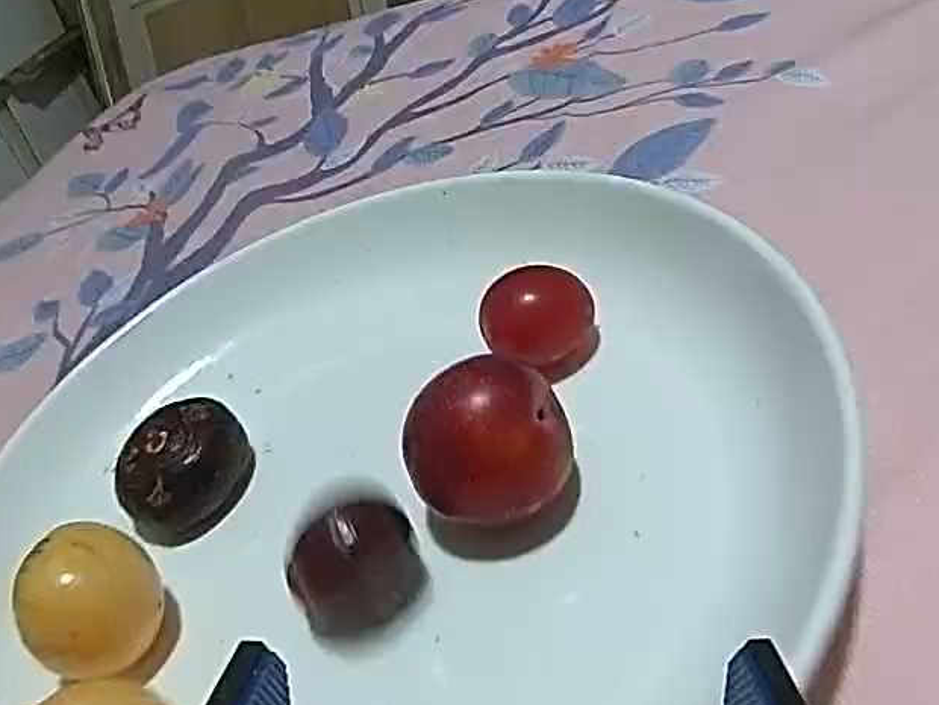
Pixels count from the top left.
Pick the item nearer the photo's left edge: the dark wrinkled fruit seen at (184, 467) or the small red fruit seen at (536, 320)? the dark wrinkled fruit
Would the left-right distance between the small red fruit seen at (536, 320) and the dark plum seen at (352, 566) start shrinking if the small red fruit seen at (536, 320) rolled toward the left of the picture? yes
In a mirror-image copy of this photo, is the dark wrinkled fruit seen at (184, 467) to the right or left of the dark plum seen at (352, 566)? right
